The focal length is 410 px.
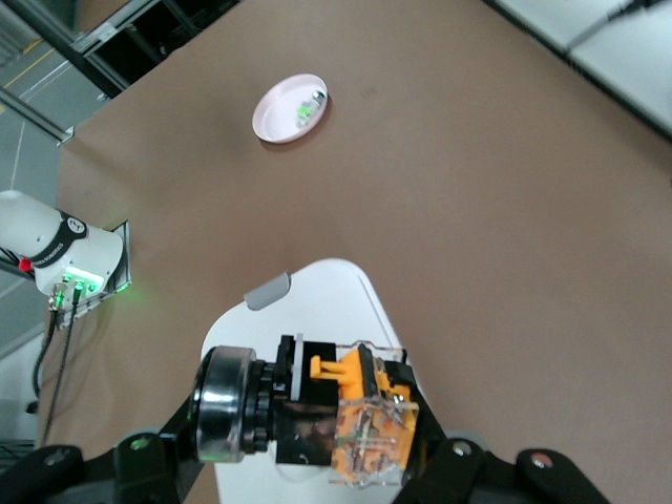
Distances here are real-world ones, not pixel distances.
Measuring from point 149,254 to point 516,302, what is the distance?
2.444 ft

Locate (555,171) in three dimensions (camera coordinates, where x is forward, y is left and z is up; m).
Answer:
(0.595, -0.321, 0.121)

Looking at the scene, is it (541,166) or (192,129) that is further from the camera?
(192,129)

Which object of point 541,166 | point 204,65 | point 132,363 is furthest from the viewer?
point 204,65

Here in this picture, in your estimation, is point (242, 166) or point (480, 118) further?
point (242, 166)

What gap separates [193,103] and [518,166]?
86.6 centimetres

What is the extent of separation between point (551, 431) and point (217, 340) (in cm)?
41.6

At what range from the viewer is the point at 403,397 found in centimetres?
12.4

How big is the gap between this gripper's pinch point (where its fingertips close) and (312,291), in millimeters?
336

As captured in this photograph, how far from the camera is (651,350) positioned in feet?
1.496

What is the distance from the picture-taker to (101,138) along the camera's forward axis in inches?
48.57

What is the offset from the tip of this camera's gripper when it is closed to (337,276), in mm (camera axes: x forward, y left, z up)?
(331, -10, 32)

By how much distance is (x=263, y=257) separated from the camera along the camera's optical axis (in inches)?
29.64

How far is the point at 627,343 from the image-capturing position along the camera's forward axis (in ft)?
1.534

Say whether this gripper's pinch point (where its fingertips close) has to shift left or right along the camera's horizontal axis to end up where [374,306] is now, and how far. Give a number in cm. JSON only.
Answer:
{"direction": "right", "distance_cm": 5.2}

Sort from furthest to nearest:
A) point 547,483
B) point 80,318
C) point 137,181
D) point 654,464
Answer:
point 137,181
point 80,318
point 654,464
point 547,483

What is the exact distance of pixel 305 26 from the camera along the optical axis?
104.3cm

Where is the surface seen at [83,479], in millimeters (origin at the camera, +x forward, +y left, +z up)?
(102, 65, -57)

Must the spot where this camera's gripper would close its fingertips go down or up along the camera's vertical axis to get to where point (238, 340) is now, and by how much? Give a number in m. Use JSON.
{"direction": "down", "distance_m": 0.050}

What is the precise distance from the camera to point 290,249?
73.6 cm

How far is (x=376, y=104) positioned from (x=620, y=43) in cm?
41.1

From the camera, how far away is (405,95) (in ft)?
2.587

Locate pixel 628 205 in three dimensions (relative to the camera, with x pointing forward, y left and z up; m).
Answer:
(0.535, -0.385, 0.064)

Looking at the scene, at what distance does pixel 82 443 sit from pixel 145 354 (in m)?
0.189

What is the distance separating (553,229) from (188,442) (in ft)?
1.856

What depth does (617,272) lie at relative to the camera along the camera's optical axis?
504mm

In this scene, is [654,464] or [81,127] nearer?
[654,464]
